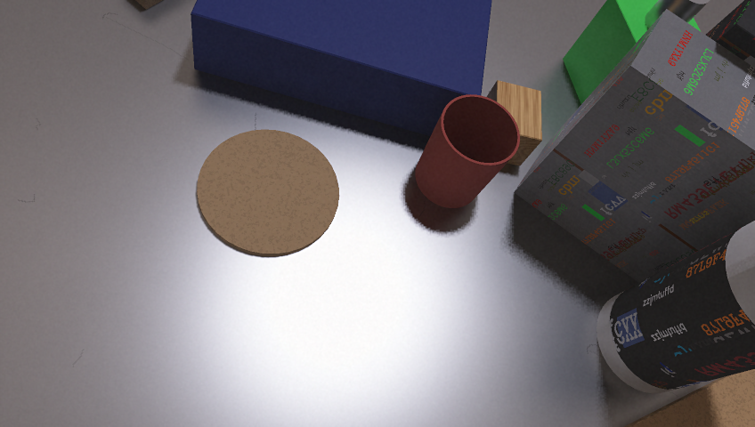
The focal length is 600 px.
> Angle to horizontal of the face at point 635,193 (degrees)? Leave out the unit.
90
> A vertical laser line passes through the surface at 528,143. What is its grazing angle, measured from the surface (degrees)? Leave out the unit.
0
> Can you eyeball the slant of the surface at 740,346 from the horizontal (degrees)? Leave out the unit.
90
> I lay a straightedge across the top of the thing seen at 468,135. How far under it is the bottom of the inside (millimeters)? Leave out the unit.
57
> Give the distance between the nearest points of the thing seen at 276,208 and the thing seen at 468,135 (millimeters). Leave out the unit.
55
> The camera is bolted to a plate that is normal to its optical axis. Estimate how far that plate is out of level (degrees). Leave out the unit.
29
